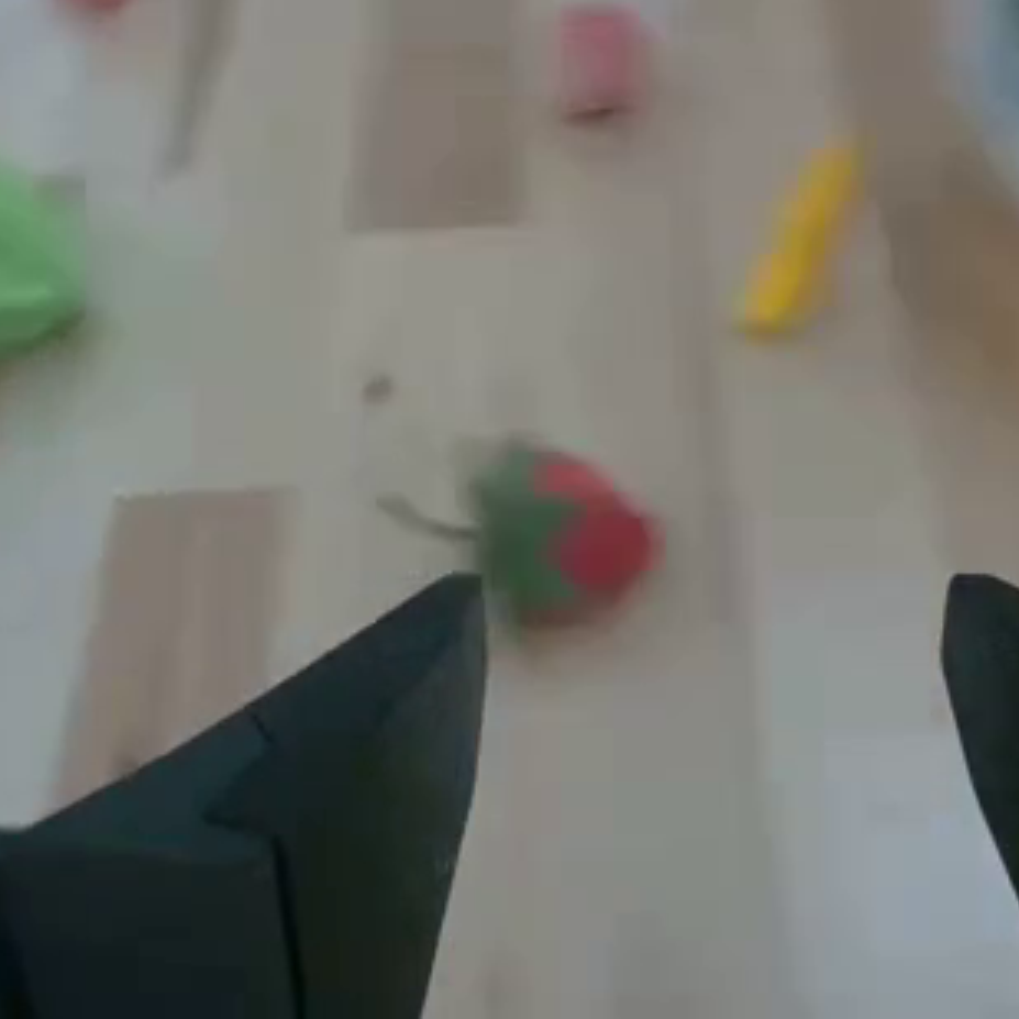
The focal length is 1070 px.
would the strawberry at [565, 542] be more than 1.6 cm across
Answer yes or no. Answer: yes
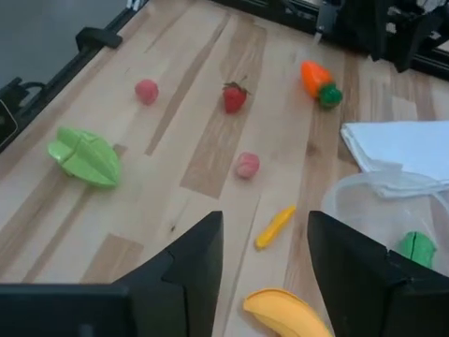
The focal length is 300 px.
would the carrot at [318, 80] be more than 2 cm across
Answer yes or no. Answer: yes
